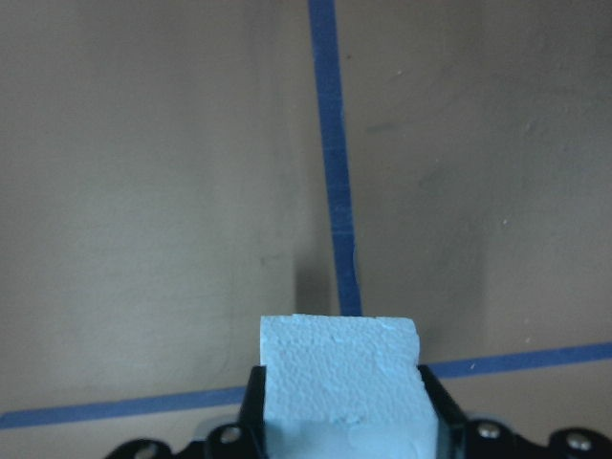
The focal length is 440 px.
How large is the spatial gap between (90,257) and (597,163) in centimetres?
22.0

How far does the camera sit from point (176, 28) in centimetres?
16.6

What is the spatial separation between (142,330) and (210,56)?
123 mm

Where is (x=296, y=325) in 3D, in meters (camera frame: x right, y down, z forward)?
(-0.004, 0.032, 0.150)

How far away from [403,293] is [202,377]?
0.337 ft

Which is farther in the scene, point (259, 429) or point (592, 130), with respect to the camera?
point (592, 130)

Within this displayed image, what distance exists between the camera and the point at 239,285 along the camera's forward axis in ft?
0.650

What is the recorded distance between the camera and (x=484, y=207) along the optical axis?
0.627 ft

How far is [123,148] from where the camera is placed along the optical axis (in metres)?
0.179

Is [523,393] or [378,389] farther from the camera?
[523,393]

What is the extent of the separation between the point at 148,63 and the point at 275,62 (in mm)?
48

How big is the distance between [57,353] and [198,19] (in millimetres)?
160

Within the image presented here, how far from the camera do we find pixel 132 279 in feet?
0.642

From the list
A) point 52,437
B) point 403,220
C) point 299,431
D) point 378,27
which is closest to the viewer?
point 299,431

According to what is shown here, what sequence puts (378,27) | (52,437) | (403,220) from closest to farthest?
1. (378,27)
2. (403,220)
3. (52,437)

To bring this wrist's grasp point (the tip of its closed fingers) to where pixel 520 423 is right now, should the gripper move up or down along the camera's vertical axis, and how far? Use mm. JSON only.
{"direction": "down", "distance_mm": 41}

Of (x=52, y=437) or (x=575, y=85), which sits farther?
(x=52, y=437)

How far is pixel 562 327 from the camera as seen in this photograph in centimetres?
21.0

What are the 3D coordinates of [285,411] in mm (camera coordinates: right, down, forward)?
(-6, 48, 118)

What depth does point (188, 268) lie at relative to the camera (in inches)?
7.67

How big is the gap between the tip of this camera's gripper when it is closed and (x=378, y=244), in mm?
65

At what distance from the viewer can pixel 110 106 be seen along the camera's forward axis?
174 millimetres

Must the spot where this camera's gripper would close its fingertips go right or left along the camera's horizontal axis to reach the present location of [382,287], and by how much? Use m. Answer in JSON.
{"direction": "right", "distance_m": 0.022}

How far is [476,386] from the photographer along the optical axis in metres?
0.219

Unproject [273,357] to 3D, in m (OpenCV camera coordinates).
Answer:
(-0.010, 0.039, 0.136)

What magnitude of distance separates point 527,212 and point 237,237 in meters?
0.126

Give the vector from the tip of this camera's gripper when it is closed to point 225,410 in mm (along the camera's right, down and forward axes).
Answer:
(-52, 31, 58)
